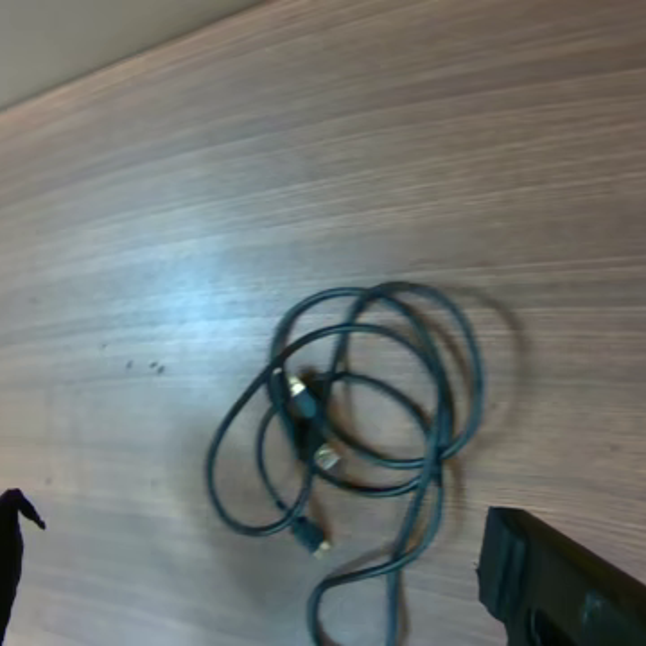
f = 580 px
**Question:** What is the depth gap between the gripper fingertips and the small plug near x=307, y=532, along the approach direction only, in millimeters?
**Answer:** 225 mm.

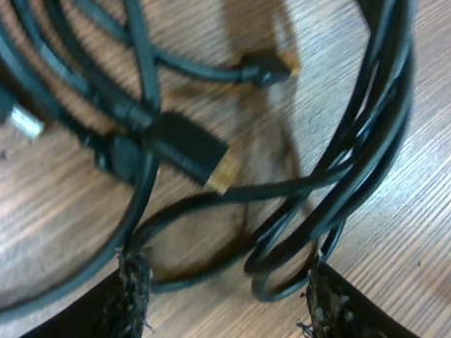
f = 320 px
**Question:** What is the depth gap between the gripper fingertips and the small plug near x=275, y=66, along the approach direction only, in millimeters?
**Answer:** 67 mm.

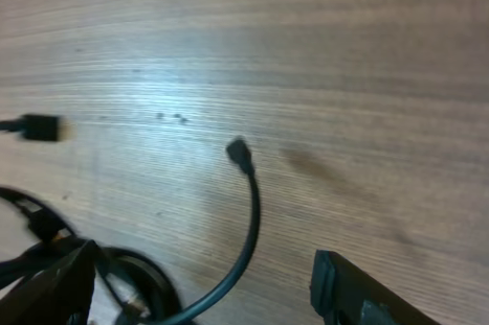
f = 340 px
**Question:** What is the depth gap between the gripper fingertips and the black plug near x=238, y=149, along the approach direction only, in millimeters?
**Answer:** 186 mm.

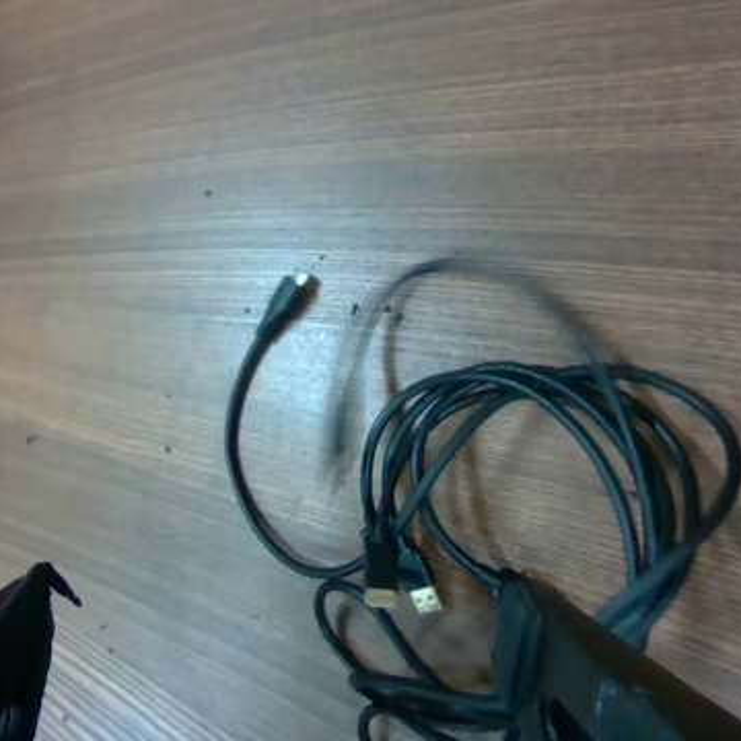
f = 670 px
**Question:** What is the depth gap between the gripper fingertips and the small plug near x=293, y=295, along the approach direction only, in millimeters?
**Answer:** 298 mm.

